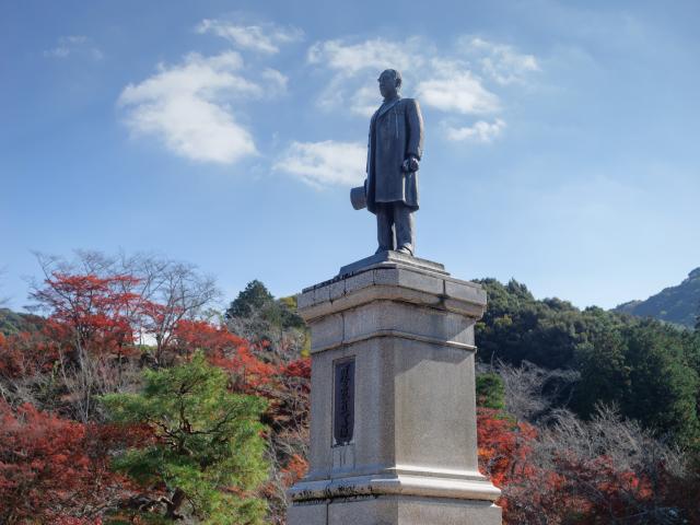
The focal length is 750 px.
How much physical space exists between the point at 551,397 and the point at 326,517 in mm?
26188

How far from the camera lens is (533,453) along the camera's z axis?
20594mm

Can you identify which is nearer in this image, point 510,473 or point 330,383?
point 330,383

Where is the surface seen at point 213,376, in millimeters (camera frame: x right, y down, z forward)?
(-2492, 2091, 13656)

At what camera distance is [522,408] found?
28.1m

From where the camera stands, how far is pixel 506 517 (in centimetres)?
1639

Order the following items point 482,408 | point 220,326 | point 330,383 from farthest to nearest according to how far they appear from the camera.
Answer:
1. point 220,326
2. point 482,408
3. point 330,383

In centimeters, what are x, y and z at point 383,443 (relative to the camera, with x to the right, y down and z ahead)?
(24, 131, 540)

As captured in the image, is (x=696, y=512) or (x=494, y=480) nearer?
(x=696, y=512)

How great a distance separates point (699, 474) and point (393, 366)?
11.4 meters

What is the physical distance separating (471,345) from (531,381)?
25.2 m

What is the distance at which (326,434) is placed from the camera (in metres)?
5.94

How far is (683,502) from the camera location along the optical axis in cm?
1418

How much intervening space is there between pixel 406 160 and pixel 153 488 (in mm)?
9642

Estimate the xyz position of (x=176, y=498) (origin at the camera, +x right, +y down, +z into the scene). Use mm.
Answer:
(-3083, 4192, 13273)

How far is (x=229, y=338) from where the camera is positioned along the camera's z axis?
2488 cm

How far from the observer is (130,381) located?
872 inches

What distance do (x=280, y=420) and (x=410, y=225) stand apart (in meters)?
17.3

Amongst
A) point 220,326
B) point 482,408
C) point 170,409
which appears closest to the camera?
point 170,409

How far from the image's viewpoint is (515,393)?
28359mm

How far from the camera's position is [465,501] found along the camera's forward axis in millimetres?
5531

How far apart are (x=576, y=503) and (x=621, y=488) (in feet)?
5.38

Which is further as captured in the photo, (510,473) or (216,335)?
(216,335)
